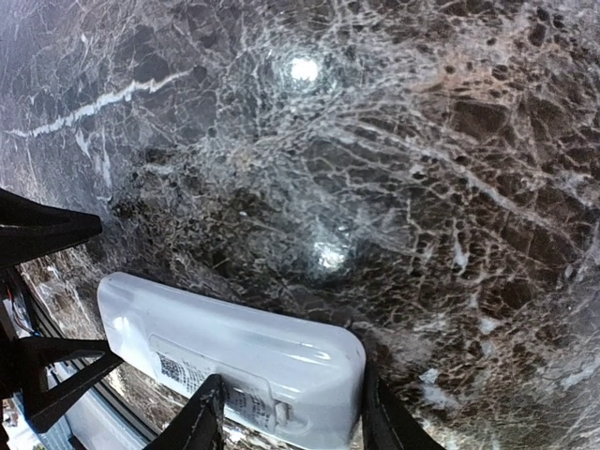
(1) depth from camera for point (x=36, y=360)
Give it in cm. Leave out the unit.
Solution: 14.4
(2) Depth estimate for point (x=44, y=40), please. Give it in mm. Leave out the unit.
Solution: 146
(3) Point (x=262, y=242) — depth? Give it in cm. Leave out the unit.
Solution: 10.0
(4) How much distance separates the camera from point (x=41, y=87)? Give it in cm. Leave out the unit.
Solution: 15.7
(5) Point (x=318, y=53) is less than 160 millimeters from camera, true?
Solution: yes
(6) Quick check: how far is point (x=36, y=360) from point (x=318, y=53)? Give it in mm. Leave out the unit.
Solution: 221
